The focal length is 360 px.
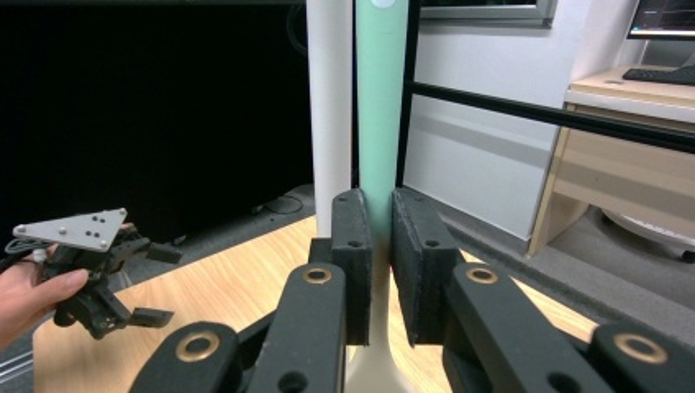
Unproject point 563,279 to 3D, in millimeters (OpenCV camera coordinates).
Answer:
(862, 332, 1411)

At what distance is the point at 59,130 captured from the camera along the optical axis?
3.951 ft

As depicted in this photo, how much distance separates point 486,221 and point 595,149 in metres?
0.542

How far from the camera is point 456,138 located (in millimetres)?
1627

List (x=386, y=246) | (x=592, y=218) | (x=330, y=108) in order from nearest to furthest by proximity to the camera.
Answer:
(x=386, y=246) < (x=330, y=108) < (x=592, y=218)

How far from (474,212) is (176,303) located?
1435mm

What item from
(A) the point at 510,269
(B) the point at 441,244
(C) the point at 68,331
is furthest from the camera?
(A) the point at 510,269

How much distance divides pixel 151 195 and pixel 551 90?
161.8 cm

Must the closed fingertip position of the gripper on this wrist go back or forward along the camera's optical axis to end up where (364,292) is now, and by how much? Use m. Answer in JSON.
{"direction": "back", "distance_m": 0.035}

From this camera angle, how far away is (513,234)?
1.556 meters

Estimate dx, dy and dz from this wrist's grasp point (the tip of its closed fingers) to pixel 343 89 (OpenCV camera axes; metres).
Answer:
(-0.010, -0.053, 0.042)

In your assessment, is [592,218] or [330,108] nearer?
[330,108]

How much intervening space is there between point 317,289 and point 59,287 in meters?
0.391

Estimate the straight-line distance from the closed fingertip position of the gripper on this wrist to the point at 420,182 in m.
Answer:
1.802

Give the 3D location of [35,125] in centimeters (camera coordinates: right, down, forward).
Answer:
(-102.3, -23.3, 116.1)

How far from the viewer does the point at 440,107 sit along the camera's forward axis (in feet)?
5.432

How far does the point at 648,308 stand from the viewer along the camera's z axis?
1.265m

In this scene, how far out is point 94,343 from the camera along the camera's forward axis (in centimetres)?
45.7

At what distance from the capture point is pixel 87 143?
1.272 m

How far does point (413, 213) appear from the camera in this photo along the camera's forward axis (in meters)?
0.088

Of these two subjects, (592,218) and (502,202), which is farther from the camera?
(592,218)

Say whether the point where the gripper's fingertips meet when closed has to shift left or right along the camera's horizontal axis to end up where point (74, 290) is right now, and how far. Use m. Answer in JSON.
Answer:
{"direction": "left", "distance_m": 0.276}

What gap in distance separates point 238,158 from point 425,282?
5.666ft

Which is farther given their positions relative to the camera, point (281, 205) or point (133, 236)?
point (281, 205)

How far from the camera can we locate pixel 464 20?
4.729 ft

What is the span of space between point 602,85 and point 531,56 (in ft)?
0.827

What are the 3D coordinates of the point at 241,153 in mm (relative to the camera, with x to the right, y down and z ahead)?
(-502, -206, 1704)
